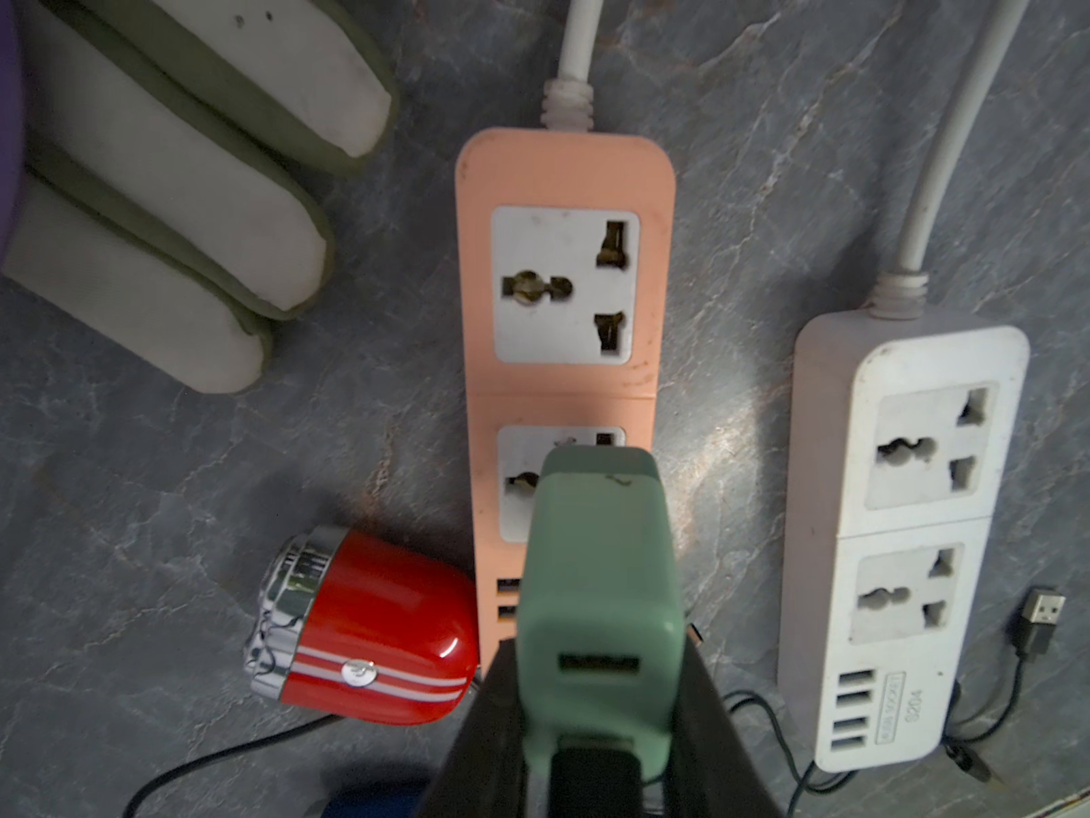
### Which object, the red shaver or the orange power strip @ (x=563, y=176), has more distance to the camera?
The red shaver

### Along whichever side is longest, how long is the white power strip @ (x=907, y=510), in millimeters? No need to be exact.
About 157 millimeters

